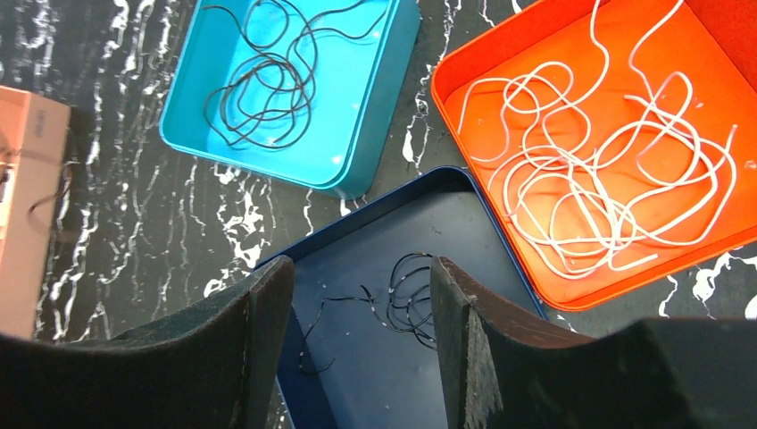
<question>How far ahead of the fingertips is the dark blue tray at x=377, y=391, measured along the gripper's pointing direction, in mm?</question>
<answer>Approximately 9 mm.</answer>
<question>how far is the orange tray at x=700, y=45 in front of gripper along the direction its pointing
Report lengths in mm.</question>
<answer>The orange tray at x=700, y=45 is 173 mm ahead.</answer>
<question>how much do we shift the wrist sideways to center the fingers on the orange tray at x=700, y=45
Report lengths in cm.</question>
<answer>Roughly 22.9 cm to the right.</answer>
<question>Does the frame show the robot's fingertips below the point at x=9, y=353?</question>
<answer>No.</answer>
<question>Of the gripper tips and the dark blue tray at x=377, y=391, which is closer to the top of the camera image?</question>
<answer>The gripper tips are closer to the top edge than the dark blue tray at x=377, y=391.</answer>
